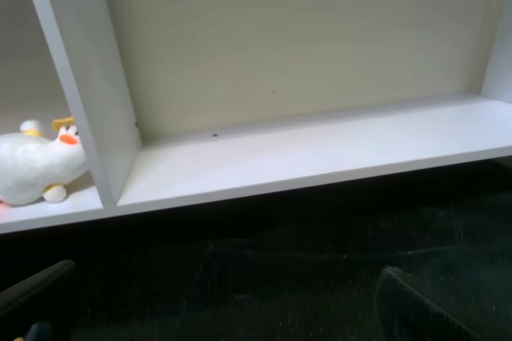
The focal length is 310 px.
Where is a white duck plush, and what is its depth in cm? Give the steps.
Position in the image: (31, 164)
Edges: (4, 135), (14, 205)
Apparent size = √((14 - 4)² + (205 - 135)²) = 71 px
Real size ≈ 7.1 cm
Depth = focal length × real size / apparent size = 310 × 7.1 / 71 = 31.0 cm
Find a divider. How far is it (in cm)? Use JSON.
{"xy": [75, 19], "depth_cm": 26.4}
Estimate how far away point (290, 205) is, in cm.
43.5
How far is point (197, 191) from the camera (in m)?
0.31
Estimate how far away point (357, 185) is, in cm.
45.7
